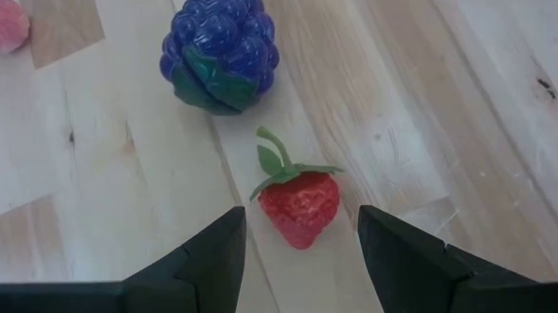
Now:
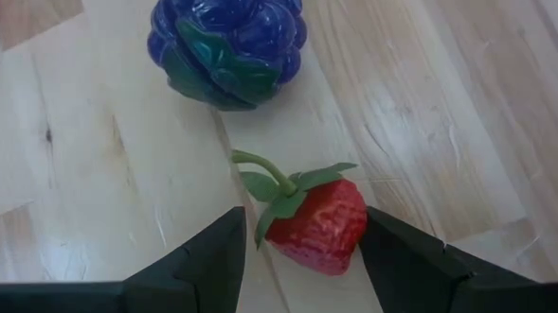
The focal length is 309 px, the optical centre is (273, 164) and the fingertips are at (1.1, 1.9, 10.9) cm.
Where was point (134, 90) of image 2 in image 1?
[143, 100]
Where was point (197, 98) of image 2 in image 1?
[197, 105]
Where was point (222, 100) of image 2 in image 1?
[215, 107]
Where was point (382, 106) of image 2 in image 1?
[339, 113]
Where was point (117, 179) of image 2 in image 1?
[128, 172]
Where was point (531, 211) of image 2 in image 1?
[451, 191]
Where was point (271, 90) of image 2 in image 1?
[251, 99]
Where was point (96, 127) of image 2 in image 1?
[111, 130]
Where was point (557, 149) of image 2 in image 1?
[469, 146]
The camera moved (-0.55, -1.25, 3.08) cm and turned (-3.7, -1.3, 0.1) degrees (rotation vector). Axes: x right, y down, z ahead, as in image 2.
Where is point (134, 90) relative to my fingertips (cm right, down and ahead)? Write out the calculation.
Same point in image 1: (143, 100)
Lens distortion: small
With the camera's turn undone = (143, 100) rotated by (3.7, 1.3, -0.1) degrees = (149, 80)
Disparity in x = 149 - 134 = 15 px
Pixels from centre = 149 - 273 = -124 px
Depth = (focal length · move right - pixels from centre · move ahead) / disparity = (309 · (-0.55) - (-124) · 3.08) / 15 = (-169.95 - (-381.92)) / 15 = 211.97 / 15 = 14.1 cm
Right of the camera = (x - centre x) · depth / focal length = (134 - 273) · 14.1 / 309 = -6.3 cm
Down from the camera = (y - centre y) · depth / focal length = (90 - 164) · 14.1 / 309 = -3.4 cm
Offset = (right, down, depth) - fingertips = (-6.3, -3.4, 14.1) - (1.1, 1.9, 10.9) = (-7.4, -5.3, 3.2) cm
Between the fingers? no
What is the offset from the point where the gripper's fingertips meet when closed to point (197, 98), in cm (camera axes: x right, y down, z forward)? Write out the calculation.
Same point in image 1: (197, 105)
Lens distortion: small, but the point shifts too little to triangulate reliably
Depth by eye ≈ 9.8 cm
Right of the camera = (x - centre x) · depth / focal length = (197 - 273) · 9.8 / 309 = -2.4 cm
Down from the camera = (y - centre y) · depth / focal length = (98 - 164) · 9.8 / 309 = -2.1 cm
Offset = (right, down, depth) - fingertips = (-2.4, -2.1, 9.8) - (1.1, 1.9, 10.9) = (-3.5, -4.0, -1.1) cm
Between the fingers? no
